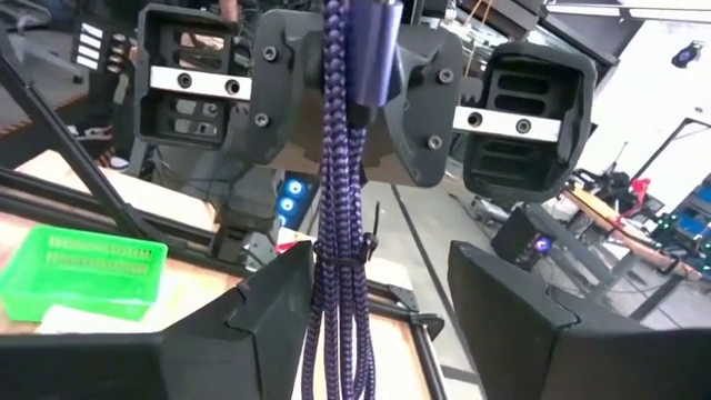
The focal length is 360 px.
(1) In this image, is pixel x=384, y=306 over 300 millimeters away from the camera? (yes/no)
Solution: Yes.
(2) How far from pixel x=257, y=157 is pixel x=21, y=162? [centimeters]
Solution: It's about 66.3 centimeters.
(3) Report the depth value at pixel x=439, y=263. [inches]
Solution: Around 110.5 inches.
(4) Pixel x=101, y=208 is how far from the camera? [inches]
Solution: I'd estimate 22.3 inches.
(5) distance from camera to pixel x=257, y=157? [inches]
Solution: Maybe 5.6 inches.
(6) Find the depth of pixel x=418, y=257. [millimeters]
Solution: About 2774 millimeters from the camera.
